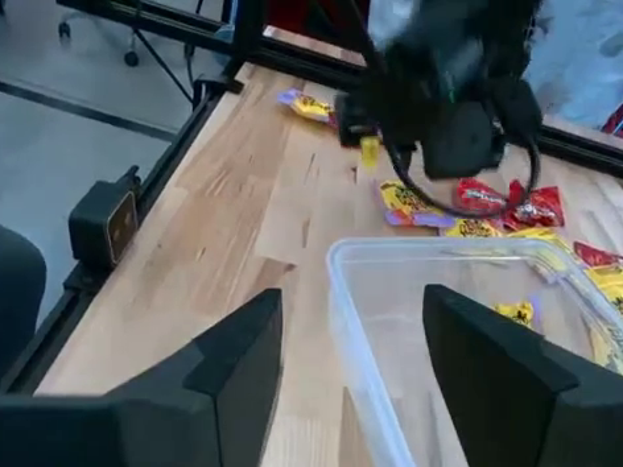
Query: which is nearer, the point at column 112, row 45 or the point at column 349, row 257
Reply in plain English.
Result: That's the point at column 349, row 257.
Query: which is nearer, the point at column 446, row 95 or the point at column 561, row 230
Reply in plain English.
Result: That's the point at column 446, row 95.
Query: which is nearer, the point at column 576, row 211 or the point at column 180, row 252
Reply in plain English.
Result: That's the point at column 180, row 252.
